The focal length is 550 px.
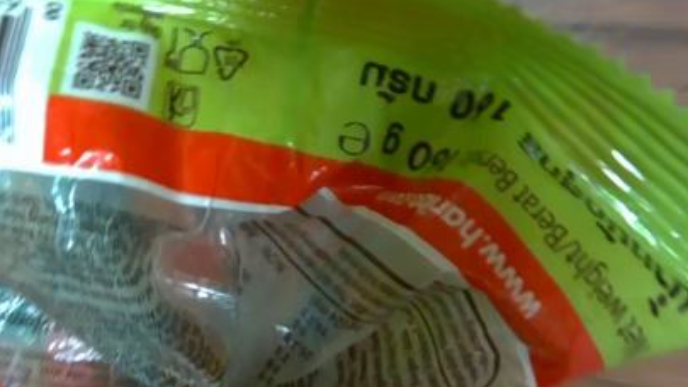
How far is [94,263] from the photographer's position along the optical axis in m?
0.106

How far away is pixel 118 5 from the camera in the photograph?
0.331ft

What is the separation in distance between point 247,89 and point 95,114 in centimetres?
3.0

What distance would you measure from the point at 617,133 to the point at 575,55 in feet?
0.052

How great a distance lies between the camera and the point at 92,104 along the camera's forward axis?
101mm

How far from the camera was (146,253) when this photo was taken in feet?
0.349

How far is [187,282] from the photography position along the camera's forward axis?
0.107m

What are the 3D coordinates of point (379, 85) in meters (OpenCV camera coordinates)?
(0.006, -0.020, 0.103)

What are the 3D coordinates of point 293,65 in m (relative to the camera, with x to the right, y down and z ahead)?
(-0.010, -0.024, 0.103)

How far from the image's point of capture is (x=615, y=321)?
109mm

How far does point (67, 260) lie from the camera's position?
10.6 cm

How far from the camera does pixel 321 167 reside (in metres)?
0.103

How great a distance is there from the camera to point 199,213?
105mm

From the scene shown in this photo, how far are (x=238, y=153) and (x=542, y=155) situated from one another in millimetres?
55

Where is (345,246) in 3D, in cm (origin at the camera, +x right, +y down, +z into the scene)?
(0.0, 1.0, 10.4)

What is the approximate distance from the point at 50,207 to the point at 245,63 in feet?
0.161

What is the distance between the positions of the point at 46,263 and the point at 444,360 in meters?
0.083

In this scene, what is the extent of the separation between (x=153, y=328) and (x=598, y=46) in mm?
99
